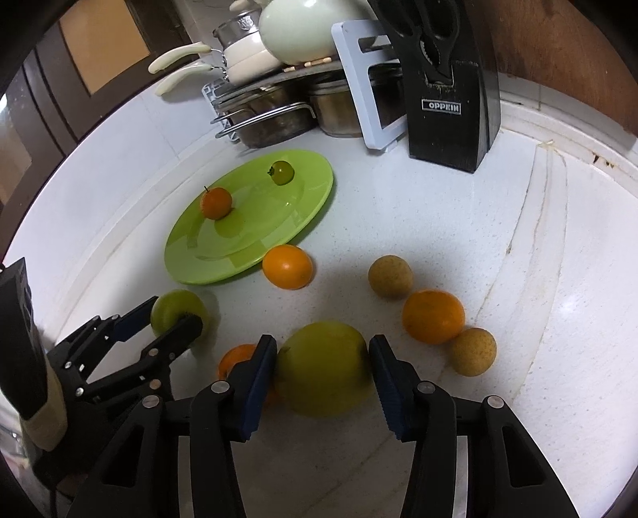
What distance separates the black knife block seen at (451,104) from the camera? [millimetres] I'd estimate 169mm.
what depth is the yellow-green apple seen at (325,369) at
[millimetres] 102mm or so.
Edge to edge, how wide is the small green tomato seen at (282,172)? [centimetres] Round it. Looks like 3cm.
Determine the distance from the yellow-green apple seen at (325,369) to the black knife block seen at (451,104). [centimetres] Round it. It comes to 25cm.
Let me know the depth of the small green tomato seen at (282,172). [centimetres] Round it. Approximately 27cm.
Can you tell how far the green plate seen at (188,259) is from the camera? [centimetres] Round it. Its depth is about 24cm.
